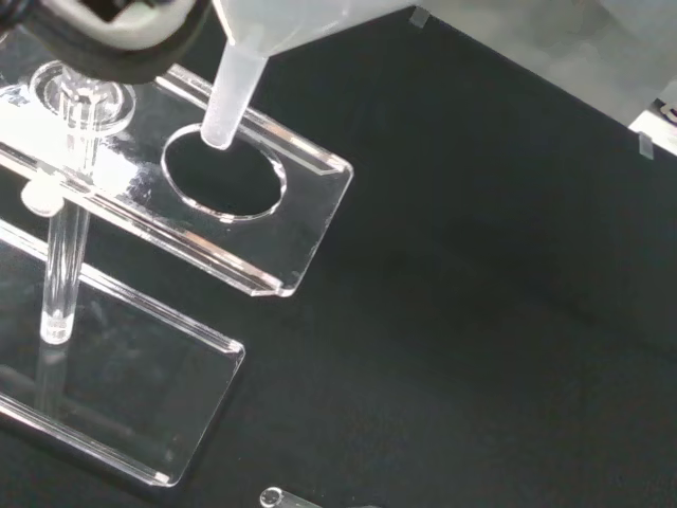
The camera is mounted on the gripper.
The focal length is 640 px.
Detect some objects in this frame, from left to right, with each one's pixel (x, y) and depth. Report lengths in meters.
- clear glass tube: [83, 102], 0.220 m
- clear acrylic rack: [99, 366], 0.368 m

